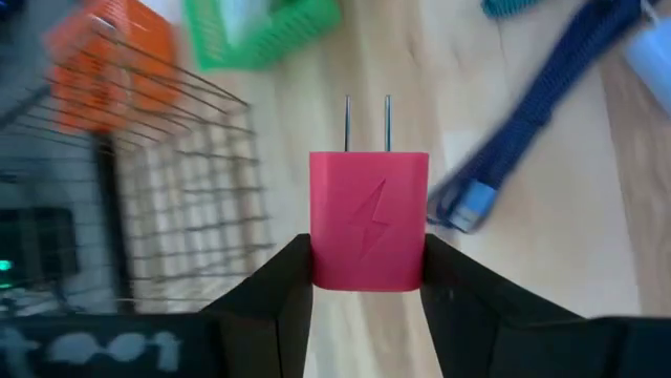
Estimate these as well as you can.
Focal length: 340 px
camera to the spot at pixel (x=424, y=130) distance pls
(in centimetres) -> 22.8 centimetres
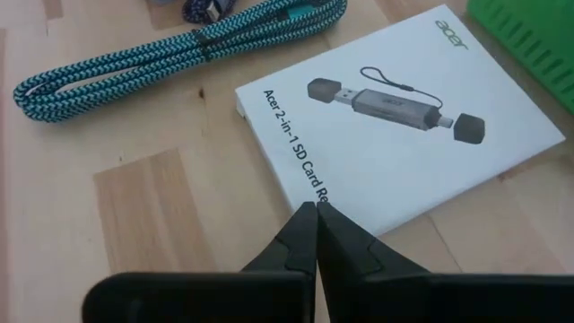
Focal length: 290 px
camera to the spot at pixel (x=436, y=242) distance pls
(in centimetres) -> 11.8 centimetres
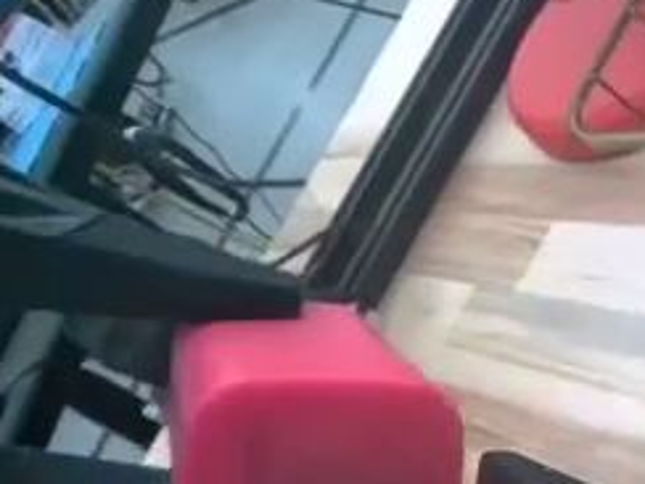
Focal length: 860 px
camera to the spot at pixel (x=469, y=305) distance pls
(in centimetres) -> 49.4 centimetres
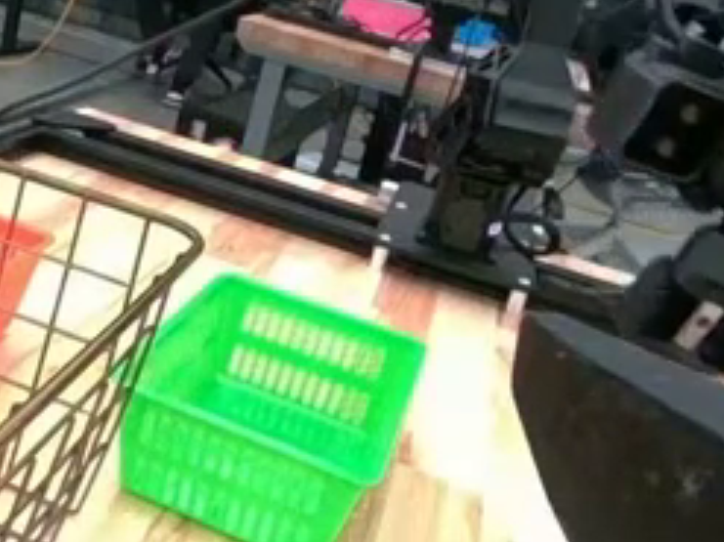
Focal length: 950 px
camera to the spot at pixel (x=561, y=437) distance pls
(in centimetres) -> 10.4 centimetres
